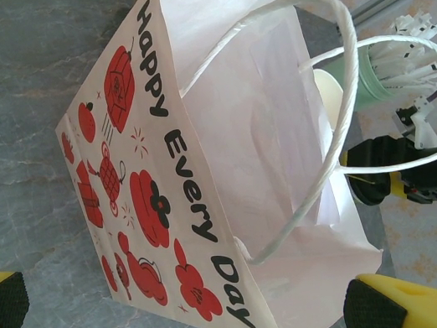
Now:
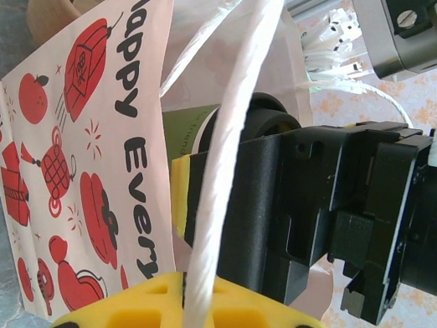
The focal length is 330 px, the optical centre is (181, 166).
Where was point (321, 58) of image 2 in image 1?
[391, 66]
